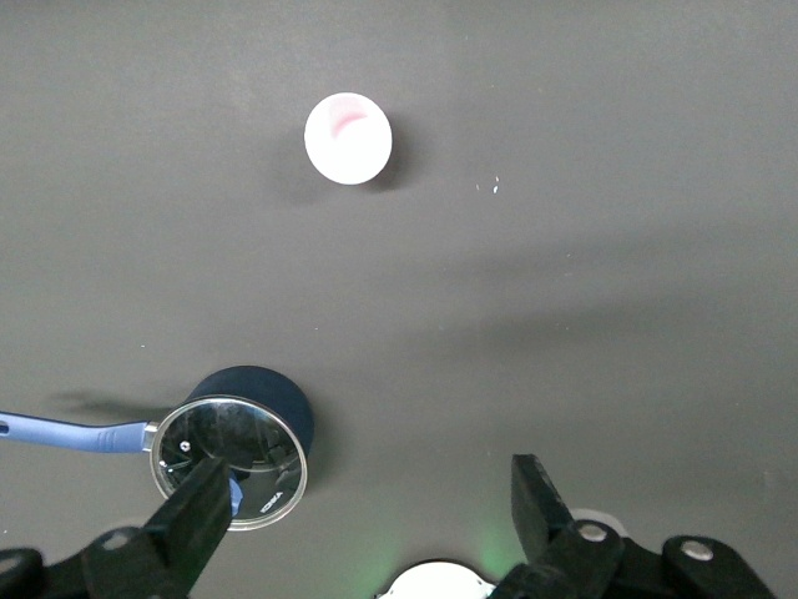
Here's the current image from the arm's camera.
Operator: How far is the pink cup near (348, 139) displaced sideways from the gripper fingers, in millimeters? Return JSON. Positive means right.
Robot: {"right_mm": -43}
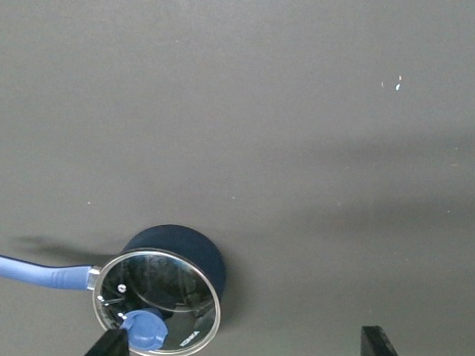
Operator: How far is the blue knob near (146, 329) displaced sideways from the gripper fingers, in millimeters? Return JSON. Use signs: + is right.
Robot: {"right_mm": -155}
